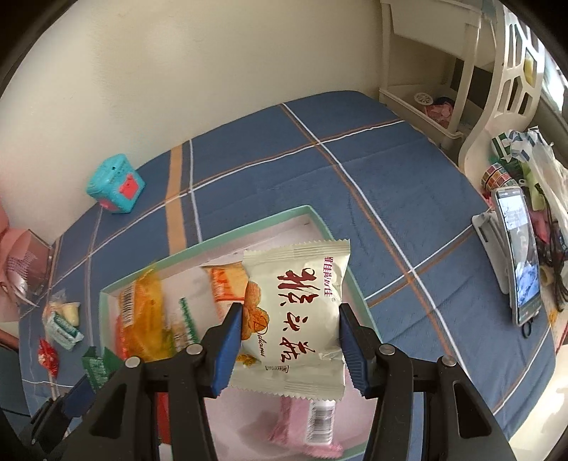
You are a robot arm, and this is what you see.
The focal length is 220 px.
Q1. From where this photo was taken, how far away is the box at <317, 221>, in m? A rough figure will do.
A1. 0.21 meters.

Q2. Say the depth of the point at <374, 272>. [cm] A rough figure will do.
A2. 21 centimeters.

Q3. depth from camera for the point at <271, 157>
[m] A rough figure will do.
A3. 0.30 meters.

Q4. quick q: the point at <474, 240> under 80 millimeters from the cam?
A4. No.

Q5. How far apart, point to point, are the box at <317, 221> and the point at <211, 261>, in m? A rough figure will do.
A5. 0.12 meters.

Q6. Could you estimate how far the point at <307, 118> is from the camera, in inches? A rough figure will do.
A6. 13 inches.

